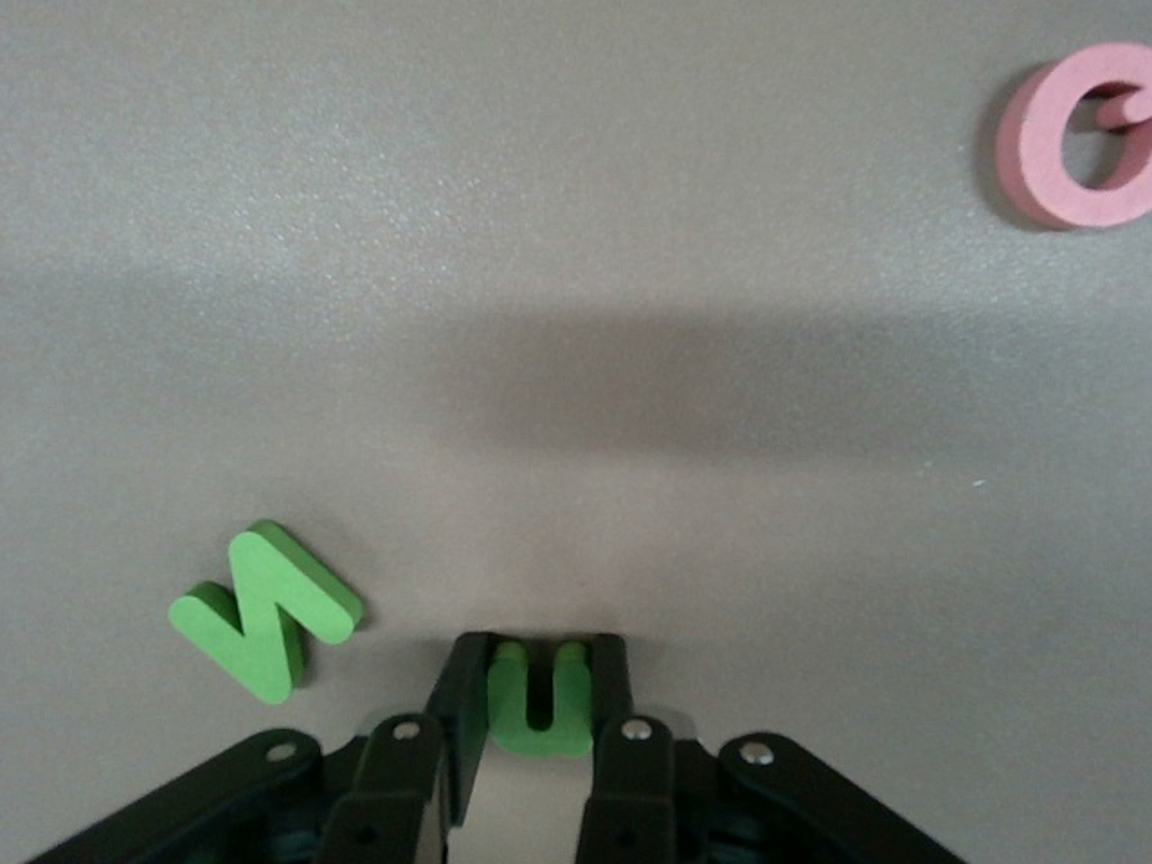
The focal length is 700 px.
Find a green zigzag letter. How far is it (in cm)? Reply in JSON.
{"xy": [245, 630], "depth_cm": 14.9}
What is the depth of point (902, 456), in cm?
14.9
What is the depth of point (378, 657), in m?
0.16
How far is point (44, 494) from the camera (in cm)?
15.2
